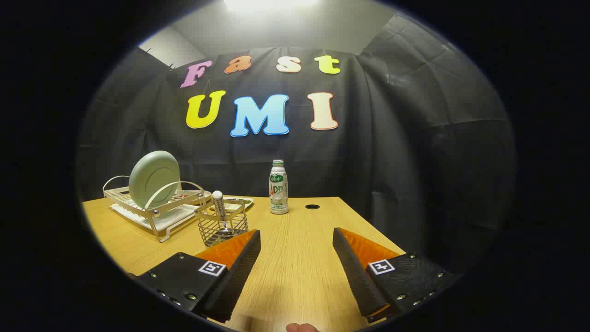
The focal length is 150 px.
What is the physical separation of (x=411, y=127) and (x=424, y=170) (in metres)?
0.246

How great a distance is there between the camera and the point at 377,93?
72.4 centimetres

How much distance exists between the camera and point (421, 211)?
1.675 feet

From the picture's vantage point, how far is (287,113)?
2.648ft

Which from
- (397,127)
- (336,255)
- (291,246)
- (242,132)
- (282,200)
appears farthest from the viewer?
(242,132)

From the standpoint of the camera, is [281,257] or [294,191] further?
[294,191]

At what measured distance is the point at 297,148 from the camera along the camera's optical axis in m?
0.812

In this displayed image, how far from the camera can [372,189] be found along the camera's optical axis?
0.777 meters

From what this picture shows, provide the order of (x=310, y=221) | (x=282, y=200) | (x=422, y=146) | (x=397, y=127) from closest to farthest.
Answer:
(x=310, y=221) < (x=282, y=200) < (x=422, y=146) < (x=397, y=127)

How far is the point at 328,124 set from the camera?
2.678 feet

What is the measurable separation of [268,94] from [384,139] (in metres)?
0.743

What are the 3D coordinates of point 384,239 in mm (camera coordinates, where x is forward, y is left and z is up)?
(257, -184, -167)

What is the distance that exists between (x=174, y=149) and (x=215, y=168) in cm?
37.6

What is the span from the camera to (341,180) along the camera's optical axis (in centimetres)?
82.3

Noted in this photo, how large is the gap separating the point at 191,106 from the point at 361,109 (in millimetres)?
1135

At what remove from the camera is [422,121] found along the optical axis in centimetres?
49.4

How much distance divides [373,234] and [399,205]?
0.463m

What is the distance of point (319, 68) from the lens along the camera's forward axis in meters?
0.816

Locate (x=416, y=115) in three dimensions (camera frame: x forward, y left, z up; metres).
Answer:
(0.515, -0.570, 0.312)

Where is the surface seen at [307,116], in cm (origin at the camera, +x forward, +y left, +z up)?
(81.3, -4.5, 36.6)

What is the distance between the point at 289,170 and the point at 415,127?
2.323 ft

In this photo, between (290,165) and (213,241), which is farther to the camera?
(290,165)
